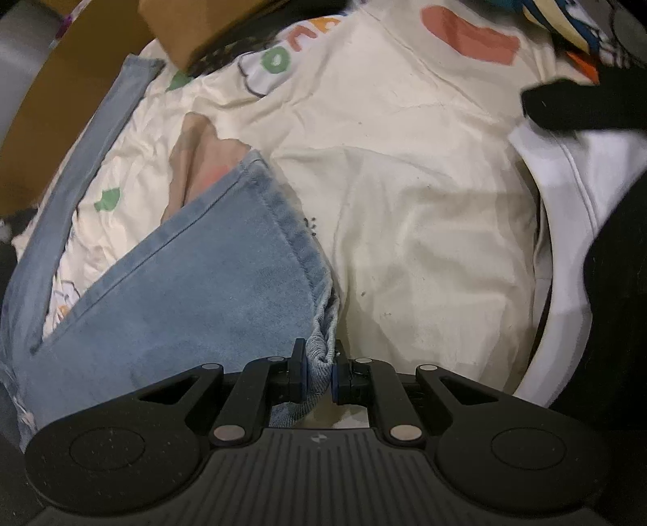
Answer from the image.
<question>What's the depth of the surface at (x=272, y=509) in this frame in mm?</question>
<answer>35 mm</answer>
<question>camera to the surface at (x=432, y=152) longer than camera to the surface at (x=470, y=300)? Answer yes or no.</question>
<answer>yes</answer>
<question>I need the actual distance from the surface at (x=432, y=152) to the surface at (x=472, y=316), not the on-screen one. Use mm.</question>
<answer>108 mm</answer>
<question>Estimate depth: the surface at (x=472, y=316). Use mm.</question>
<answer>153 mm</answer>
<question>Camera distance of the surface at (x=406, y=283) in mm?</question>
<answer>174 mm</answer>
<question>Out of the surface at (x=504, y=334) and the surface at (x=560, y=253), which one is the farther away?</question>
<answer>the surface at (x=504, y=334)</answer>
